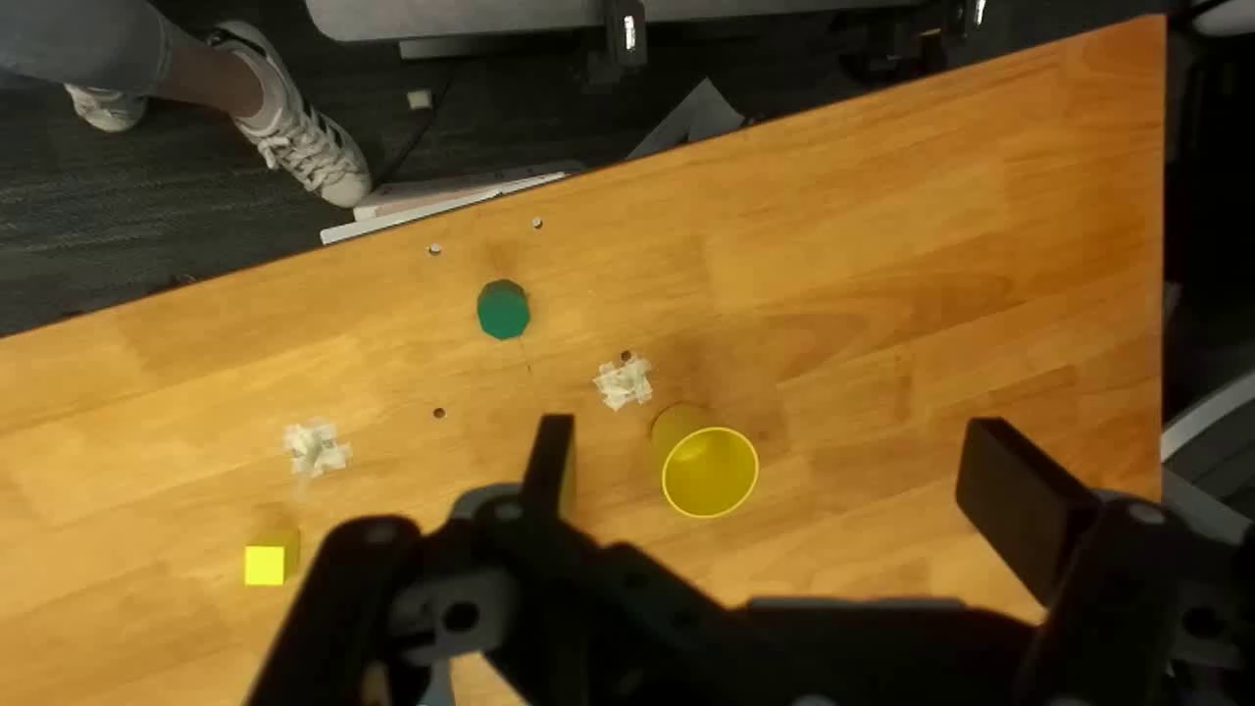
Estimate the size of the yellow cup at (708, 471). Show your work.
Real span ≈ 9.3 cm
Endpoints: (651, 434), (747, 496)
Span in the image = √((747 - 651)² + (496 - 434)²) = 114 px
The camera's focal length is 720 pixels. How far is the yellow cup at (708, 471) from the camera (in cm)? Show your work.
Depth = focal length · real span / span in the image = 720 · 9.3 / 114 = 58.7 cm
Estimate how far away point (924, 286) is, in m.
0.64
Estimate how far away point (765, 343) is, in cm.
62.4
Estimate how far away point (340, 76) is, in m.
1.16
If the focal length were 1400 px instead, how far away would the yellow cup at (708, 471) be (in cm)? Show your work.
Depth = focal length · real span / span in the image = 1400 · 9.3 / 114 = 114.2 cm
